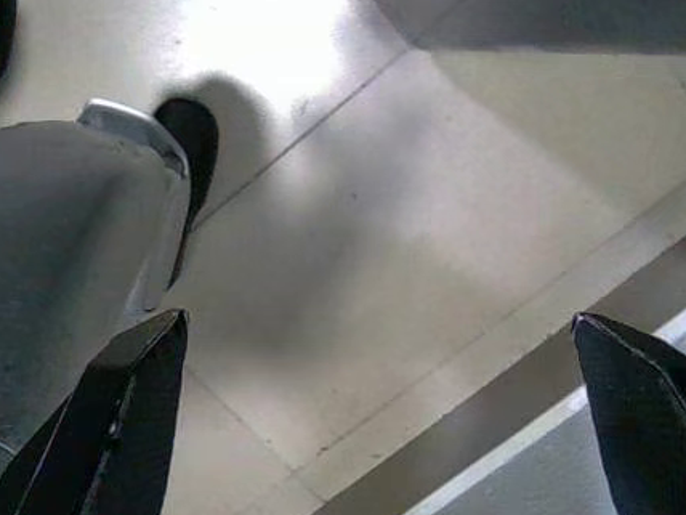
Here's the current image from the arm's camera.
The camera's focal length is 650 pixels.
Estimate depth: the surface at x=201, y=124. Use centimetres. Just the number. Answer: 61.2
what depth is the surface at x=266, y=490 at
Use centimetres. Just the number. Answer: 74.5
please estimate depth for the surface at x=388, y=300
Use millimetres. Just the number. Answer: 706
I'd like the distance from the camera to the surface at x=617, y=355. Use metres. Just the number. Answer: 0.099
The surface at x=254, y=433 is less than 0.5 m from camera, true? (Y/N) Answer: N.
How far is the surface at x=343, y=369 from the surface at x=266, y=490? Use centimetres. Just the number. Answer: 16.9
